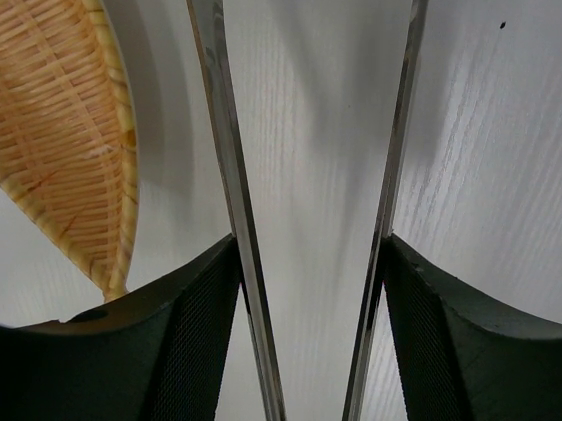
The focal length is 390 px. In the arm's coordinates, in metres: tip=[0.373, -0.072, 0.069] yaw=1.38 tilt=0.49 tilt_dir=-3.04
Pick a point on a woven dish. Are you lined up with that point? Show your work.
Woven dish: at (67, 129)
Going straight down, the gripper lands at: (328, 186)
Error right in the image ≈ -0.135 m
Error up in the image ≈ 0.025 m
Image right, in the arm's axes = (cos(yaw), sin(yaw)) = (cos(1.38), sin(1.38)) = (0.190, 0.982)
Image up, in the arm's axes = (-sin(yaw), cos(yaw)) = (-0.982, 0.190)
Move = error right · image right + error up · image up = -0.135 · (0.190, 0.982) + 0.025 · (-0.982, 0.190) = (-0.050, -0.128) m
New position = tip + move = (0.373, -0.072) + (-0.050, -0.128) = (0.323, -0.200) m
Distance to move = √((-0.050)² + (-0.128)²) = 0.137 m
Lined up (within 0.02 m)? 0.137 ≥ 0.02, so no
